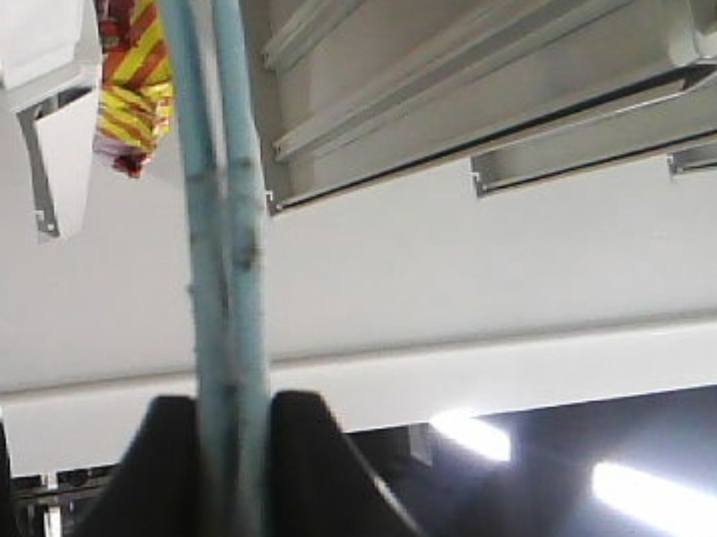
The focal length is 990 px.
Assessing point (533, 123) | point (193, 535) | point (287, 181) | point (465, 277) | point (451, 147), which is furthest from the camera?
point (465, 277)

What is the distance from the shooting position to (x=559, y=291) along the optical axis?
147.2 cm

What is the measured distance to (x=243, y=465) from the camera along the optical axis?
98 millimetres

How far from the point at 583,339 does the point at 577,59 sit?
97.9 centimetres

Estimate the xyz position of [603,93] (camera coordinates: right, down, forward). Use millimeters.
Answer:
(128, -93, 532)

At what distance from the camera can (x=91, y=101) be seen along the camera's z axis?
0.40 meters

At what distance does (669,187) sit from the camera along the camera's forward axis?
150.5 centimetres

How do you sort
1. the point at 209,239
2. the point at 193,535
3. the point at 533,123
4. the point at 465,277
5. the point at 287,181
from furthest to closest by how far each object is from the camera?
the point at 465,277 → the point at 287,181 → the point at 533,123 → the point at 209,239 → the point at 193,535

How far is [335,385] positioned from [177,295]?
0.828 ft

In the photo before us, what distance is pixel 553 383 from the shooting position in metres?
1.49

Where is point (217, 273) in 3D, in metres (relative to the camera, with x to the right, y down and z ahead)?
(-0.015, 0.001, 0.107)

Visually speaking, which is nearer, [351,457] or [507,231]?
[351,457]

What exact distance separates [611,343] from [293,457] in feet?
4.82

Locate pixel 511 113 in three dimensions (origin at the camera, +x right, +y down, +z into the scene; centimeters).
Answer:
(9.7, -9.9, 63.6)

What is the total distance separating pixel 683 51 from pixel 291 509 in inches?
16.03

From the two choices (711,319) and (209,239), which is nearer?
(209,239)

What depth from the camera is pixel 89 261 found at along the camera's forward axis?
1255 millimetres

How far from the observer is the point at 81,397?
49.81 inches

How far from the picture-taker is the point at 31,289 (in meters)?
1.23

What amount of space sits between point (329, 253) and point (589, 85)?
812 millimetres

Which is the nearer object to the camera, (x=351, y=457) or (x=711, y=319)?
(x=351, y=457)

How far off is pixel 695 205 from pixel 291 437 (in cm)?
151.8

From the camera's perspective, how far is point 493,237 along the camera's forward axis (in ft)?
4.66
